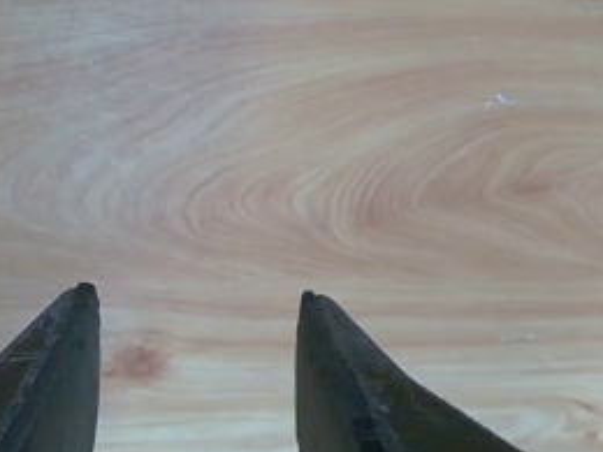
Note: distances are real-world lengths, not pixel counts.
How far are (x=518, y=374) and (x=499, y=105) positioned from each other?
0.10 metres

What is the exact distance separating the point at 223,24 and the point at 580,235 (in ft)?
0.48

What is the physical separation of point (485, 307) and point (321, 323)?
0.674 ft

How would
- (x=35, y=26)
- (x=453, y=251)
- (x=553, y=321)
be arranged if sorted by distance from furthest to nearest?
(x=553, y=321), (x=453, y=251), (x=35, y=26)

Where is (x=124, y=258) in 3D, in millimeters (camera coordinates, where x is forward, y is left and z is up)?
(258, 47, -8)

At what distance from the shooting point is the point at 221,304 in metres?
0.28

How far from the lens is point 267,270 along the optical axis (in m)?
0.28

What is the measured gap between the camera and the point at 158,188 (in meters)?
0.25

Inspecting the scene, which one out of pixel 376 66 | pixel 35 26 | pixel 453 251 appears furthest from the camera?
pixel 453 251

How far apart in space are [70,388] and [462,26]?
0.623 feet

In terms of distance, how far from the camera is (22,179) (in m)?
0.23

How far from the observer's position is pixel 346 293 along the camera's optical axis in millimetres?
296

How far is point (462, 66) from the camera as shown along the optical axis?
0.907 ft

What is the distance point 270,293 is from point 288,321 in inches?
0.50

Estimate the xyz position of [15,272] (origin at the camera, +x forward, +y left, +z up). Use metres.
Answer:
(0.245, 0.072, -0.012)

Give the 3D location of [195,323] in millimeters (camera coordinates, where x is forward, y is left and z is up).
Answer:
(277, 30, -27)

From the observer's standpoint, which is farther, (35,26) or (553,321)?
(553,321)

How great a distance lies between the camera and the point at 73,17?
22.2 cm

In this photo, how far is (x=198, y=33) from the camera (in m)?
0.24

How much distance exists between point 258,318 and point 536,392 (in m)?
0.12

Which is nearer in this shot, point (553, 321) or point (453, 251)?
point (453, 251)

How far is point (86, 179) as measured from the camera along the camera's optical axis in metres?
0.24
